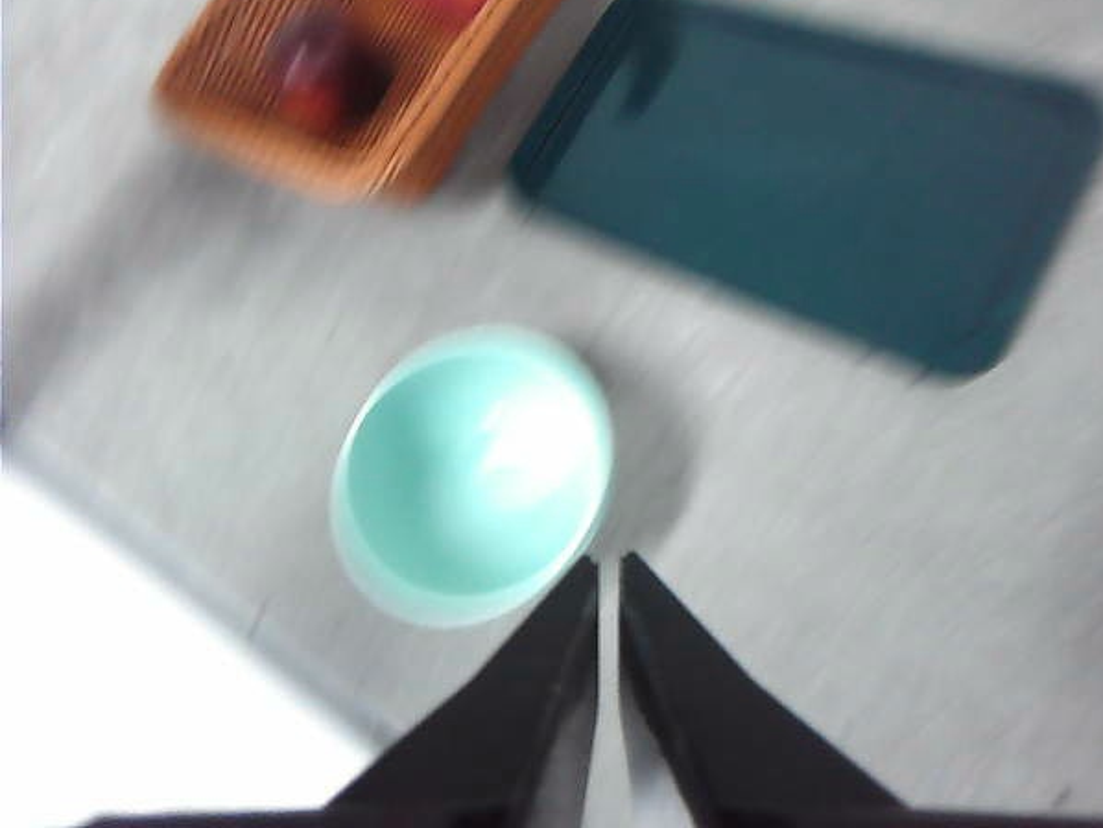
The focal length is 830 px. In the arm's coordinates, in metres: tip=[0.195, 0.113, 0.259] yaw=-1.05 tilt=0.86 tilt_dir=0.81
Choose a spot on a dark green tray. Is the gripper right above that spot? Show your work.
Dark green tray: pixel (878, 190)
Where the gripper would land: (792, 708)
Error right in the image: about 0.061 m
Error up in the image: about 0.227 m
Image right, in the arm's axes = (cos(yaw), sin(yaw)) = (cos(-1.05), sin(-1.05)) = (0.498, -0.867)
Image up, in the arm's axes = (-sin(yaw), cos(yaw)) = (0.867, 0.498)
Move = error right * image right + error up * image up = 0.061 * (0.498, -0.867) + 0.227 * (0.867, 0.498) = (0.227, 0.060) m
Goal = tip + move = (0.195, 0.113) + (0.227, 0.060) = (0.422, 0.173) m
Distance to move = sqrt(0.227^2 + 0.060^2) = 0.235 m
Lined up (within 0.02 m)? 0.235 >= 0.02, so no
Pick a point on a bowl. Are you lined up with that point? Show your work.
Bowl: pixel (476, 454)
Where the gripper would land: (792, 708)
Error right in the image: about -0.139 m
Error up in the image: about 0.114 m
Image right, in the arm's axes = (cos(yaw), sin(yaw)) = (cos(-1.05), sin(-1.05)) = (0.498, -0.867)
Image up, in the arm's axes = (-sin(yaw), cos(yaw)) = (0.867, 0.498)
Move = error right * image right + error up * image up = -0.139 * (0.498, -0.867) + 0.114 * (0.867, 0.498) = (0.030, 0.177) m
Goal = tip + move = (0.195, 0.113) + (0.030, 0.177) = (0.225, 0.290) m
Distance to move = sqrt(0.030^2 + 0.177^2) = 0.180 m
Lined up (within 0.02 m)? 0.180 >= 0.02, so no
